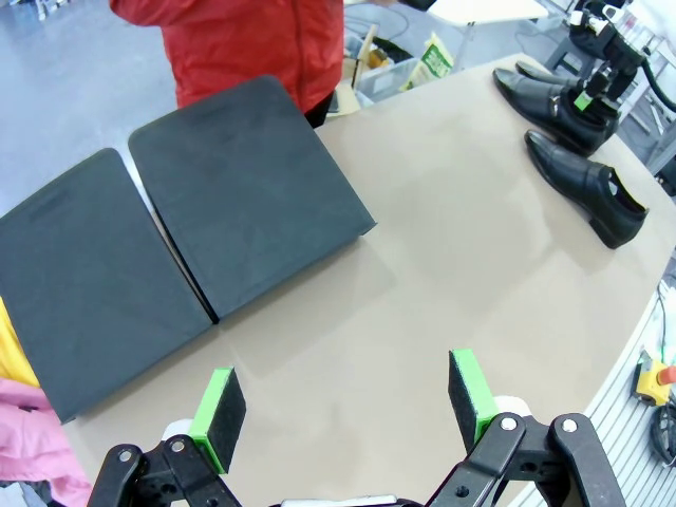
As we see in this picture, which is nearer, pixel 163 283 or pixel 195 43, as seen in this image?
pixel 163 283

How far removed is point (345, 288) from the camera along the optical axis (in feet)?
1.576

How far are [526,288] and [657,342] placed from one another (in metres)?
0.483

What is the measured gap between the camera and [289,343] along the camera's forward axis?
0.441m

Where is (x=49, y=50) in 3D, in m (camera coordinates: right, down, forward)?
(-2.216, -1.595, 1.984)

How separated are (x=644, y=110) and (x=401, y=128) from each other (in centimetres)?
318.4

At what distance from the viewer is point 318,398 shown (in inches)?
16.47

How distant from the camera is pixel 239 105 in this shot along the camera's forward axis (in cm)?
44.3

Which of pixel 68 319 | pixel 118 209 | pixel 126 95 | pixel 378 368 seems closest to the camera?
pixel 68 319

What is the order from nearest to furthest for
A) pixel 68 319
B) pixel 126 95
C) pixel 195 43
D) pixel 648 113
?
pixel 68 319 < pixel 195 43 < pixel 126 95 < pixel 648 113

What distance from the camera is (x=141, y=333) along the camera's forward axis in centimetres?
35.6

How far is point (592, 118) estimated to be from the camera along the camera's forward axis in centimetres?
60.5

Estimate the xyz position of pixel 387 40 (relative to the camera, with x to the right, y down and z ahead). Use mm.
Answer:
(281, -1311, 2034)

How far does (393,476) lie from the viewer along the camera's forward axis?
15.23 inches

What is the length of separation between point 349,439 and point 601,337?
0.418 metres

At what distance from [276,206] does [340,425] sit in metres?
0.259

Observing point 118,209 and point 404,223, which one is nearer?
point 118,209

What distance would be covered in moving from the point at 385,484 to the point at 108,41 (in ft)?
9.706

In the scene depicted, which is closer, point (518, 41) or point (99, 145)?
point (99, 145)

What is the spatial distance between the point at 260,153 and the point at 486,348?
375 mm

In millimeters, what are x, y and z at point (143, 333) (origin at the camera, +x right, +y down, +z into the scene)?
(-204, 76, 357)

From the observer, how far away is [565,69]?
2.198 m

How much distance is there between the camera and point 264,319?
450 millimetres
